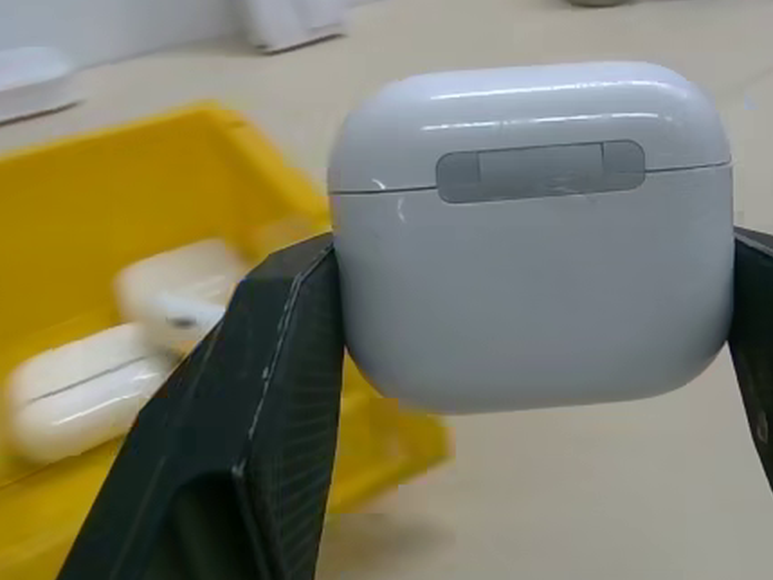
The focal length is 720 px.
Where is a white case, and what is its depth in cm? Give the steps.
Position in the image: (534, 215)
Edge pixels: (337, 252), (732, 222)
Apparent span = sqrt((732 - 337)^2 + (252 - 222)^2) = 396 px
Actual span: about 5.0 cm
Depth = focal length * actual span / apparent span = 720 * 5.0 / 396 = 9.1 cm
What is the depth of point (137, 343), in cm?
24.5
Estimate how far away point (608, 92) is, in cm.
8.8
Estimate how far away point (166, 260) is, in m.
0.280
